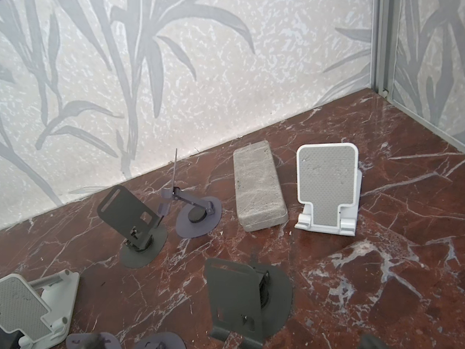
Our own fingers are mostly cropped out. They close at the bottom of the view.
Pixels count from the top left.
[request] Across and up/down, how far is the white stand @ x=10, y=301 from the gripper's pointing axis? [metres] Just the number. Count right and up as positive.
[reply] -0.279, -0.158
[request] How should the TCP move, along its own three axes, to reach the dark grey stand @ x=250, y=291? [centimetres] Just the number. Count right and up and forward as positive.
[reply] 1.8, -8.4, 11.0
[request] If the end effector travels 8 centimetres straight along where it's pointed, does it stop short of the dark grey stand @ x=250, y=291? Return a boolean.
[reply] True
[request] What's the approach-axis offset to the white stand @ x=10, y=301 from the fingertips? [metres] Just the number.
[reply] 0.166
